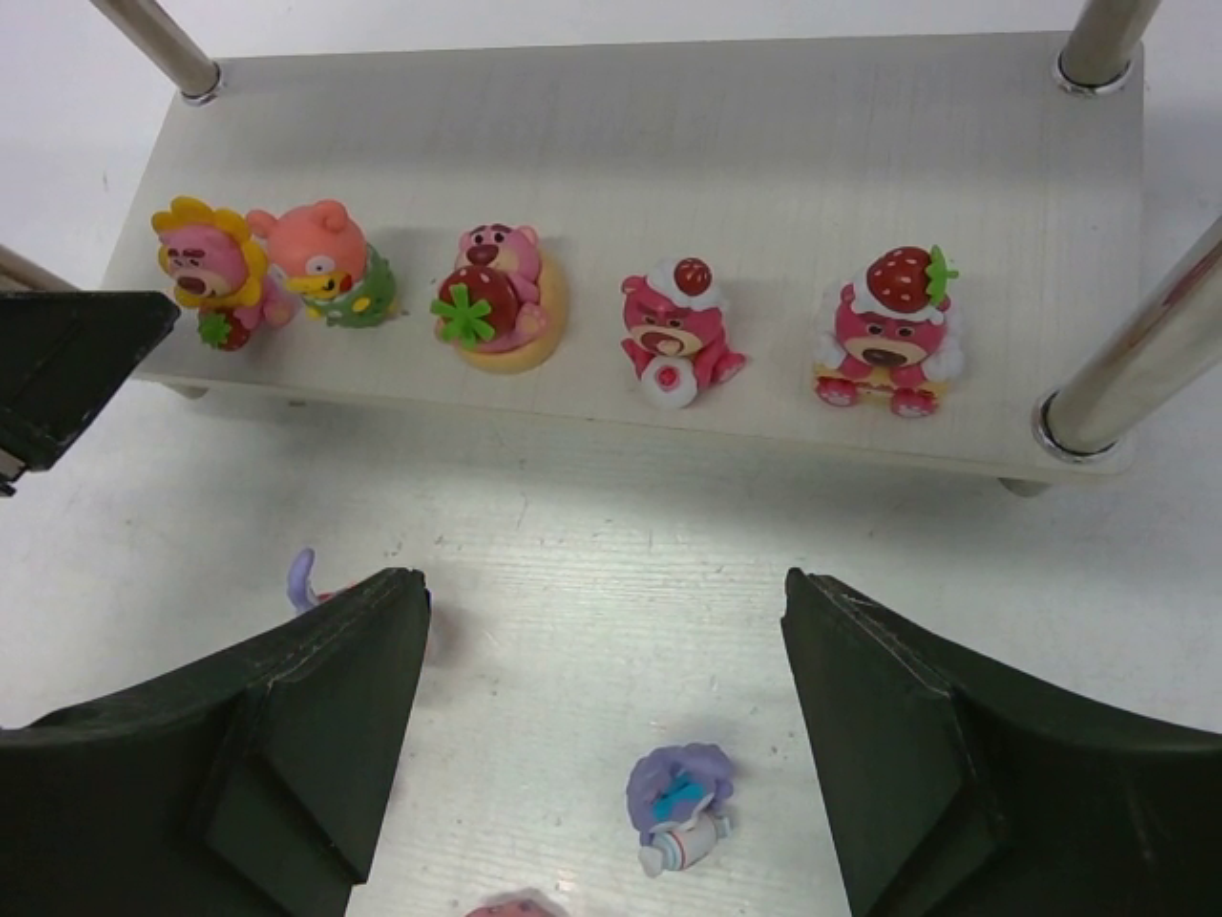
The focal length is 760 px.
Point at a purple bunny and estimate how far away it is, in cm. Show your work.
Pixel: (680, 782)
Endpoints: (661, 747), (693, 818)
Apparent span = √((693 - 661)² + (818 - 747)²) = 78 px
Real span ≈ 2.8 cm
Depth = focal length × real span / apparent span = 760 × 2.8 / 78 = 27.3 cm
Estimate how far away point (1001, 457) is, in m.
0.274
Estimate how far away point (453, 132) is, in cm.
37.3
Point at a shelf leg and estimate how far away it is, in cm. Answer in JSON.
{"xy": [201, 86], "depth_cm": 42.4}
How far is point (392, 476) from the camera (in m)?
0.402
